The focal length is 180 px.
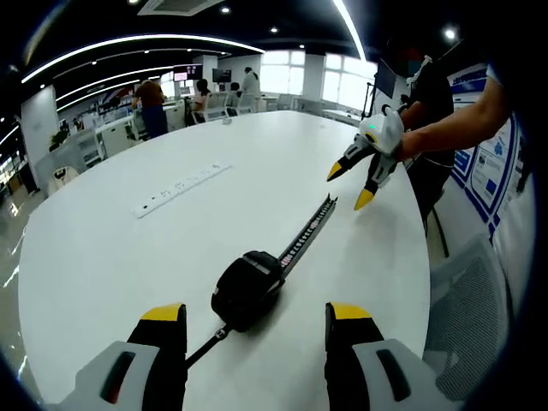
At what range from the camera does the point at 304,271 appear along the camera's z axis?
25.6 cm

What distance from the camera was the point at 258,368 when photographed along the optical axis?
5.90 inches

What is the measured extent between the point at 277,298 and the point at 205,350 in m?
0.116

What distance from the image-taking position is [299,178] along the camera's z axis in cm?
46.7

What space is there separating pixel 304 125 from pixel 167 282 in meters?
1.155

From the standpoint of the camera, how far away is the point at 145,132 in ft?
7.592

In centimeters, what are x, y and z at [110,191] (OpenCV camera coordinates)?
(-44.1, -7.4, 39.0)

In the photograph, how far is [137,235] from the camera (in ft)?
0.925

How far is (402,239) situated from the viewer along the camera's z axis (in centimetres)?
31.3

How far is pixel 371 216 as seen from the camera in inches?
14.40

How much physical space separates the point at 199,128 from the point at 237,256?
0.857m

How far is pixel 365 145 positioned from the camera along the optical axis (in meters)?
0.309

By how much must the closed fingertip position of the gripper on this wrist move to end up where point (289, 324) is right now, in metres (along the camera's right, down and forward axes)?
(0.031, 0.074, 0.078)

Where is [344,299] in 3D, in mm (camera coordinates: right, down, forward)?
(117, 117, 219)

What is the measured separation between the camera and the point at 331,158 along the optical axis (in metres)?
0.616

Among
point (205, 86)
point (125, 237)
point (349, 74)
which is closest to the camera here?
point (125, 237)

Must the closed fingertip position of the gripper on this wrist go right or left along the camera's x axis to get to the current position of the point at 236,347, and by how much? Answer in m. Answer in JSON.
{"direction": "left", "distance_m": 0.033}

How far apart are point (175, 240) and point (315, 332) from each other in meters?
0.256

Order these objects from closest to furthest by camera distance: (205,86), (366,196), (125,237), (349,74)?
(125,237)
(366,196)
(205,86)
(349,74)

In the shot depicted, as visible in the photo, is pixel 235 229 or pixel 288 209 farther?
pixel 288 209

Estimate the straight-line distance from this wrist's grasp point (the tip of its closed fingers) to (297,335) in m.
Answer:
0.115

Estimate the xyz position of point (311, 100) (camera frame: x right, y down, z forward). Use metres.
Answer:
(1.407, -3.322, 4.285)

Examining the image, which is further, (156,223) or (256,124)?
(256,124)

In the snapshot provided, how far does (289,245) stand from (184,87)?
12.760ft

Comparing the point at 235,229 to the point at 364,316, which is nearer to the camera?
the point at 364,316

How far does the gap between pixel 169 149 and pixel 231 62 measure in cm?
675.9

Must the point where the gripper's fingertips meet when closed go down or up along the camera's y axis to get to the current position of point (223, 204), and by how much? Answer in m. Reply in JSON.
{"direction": "up", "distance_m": 0.084}
